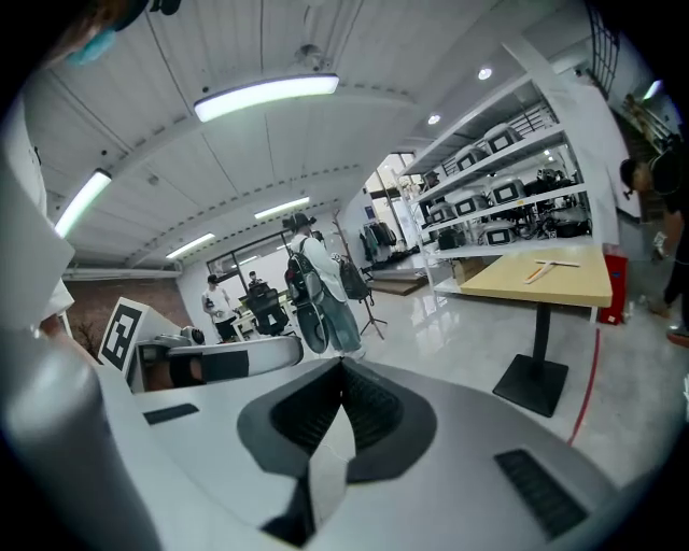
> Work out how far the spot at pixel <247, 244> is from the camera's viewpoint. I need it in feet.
The camera is 13.7 feet from the spot at pixel <247, 244>.
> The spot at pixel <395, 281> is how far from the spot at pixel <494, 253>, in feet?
Close to 8.1 feet.
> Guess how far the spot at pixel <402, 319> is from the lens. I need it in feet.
About 7.0 feet.
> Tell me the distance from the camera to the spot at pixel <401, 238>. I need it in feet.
Maybe 19.0 feet.
